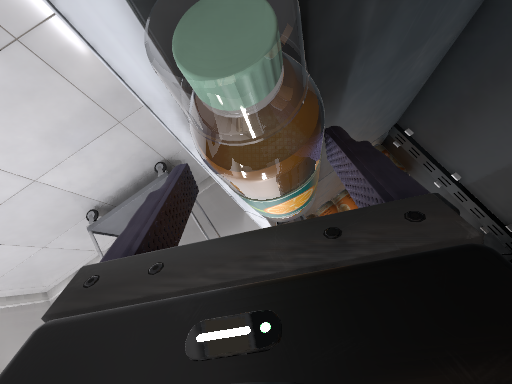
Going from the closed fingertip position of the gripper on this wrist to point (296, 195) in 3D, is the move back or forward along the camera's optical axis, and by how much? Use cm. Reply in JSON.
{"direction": "back", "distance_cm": 2.2}

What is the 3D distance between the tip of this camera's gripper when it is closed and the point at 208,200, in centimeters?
259.5

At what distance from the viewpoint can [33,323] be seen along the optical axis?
2.40 m

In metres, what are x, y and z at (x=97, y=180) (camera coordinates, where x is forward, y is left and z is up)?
(1.836, 1.125, 0.082)

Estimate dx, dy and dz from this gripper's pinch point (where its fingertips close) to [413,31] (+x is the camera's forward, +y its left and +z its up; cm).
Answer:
(4.1, -13.6, 11.8)

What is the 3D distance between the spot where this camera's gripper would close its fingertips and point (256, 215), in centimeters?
32.9

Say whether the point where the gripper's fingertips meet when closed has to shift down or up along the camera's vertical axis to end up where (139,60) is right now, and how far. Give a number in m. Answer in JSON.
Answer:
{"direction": "up", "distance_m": 0.038}

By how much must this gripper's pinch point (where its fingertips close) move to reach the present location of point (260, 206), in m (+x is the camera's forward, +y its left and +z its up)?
(-0.013, -0.002, -0.031)

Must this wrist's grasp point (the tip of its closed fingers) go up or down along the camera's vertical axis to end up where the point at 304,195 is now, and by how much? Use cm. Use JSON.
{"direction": "down", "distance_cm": 2.4}

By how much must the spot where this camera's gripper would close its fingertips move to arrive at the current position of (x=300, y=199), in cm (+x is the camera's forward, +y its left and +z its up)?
(-0.5, -3.0, -2.7)

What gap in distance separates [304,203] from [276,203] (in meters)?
0.05

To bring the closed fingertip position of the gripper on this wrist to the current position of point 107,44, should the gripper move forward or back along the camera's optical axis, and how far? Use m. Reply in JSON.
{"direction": "back", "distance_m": 0.069}

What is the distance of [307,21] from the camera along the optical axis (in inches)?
5.52

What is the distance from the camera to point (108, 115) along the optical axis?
1472 mm

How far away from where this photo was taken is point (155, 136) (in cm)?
182.7

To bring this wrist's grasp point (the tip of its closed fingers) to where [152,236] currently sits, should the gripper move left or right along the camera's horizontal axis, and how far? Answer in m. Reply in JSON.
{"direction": "left", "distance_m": 0.048}

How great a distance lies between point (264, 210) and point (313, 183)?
0.04m

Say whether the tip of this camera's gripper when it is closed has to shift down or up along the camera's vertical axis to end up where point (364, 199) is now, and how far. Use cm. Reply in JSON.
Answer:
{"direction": "down", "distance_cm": 2.5}

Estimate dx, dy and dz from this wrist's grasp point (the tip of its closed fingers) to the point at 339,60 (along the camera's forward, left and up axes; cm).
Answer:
(0.7, -6.1, 7.6)
